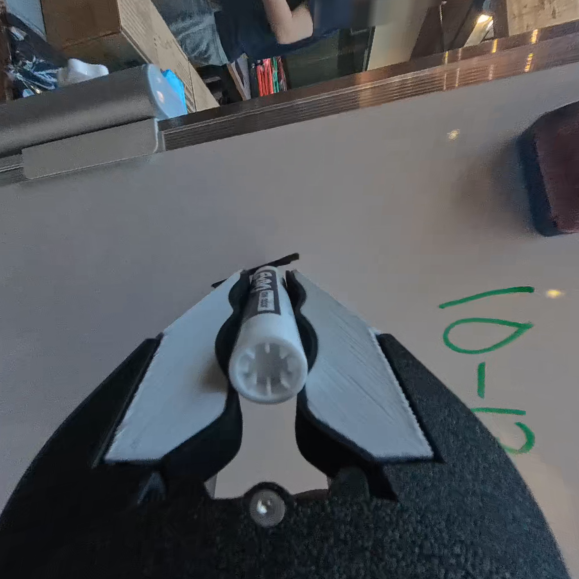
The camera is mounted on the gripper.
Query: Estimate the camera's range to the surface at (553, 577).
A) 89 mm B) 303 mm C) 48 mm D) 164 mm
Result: C
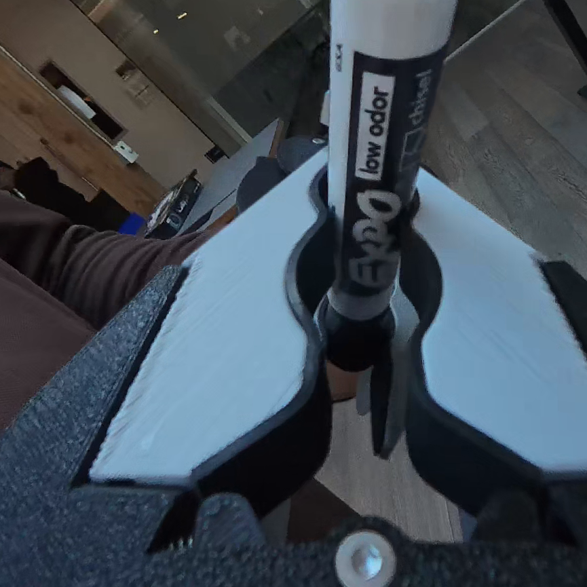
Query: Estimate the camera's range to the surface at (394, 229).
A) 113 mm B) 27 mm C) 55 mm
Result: A
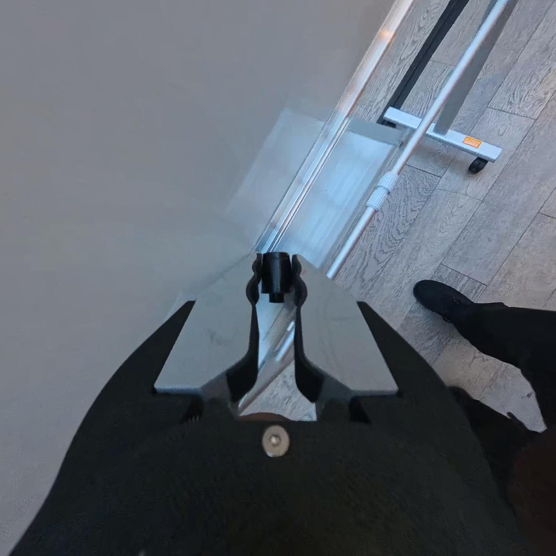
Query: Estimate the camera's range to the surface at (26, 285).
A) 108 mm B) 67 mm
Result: B
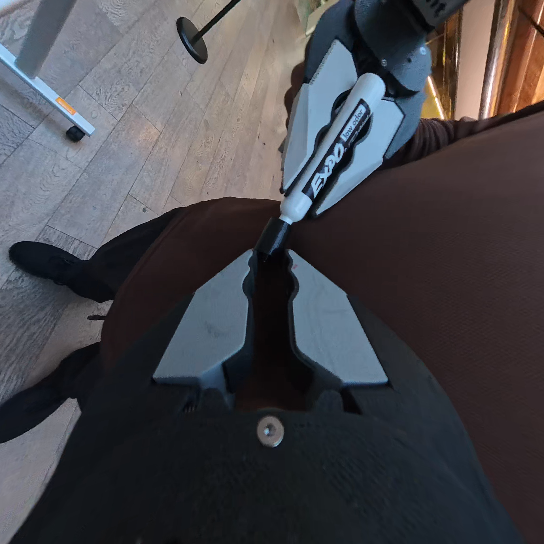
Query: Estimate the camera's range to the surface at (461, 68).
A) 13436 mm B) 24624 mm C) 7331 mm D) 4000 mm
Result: D
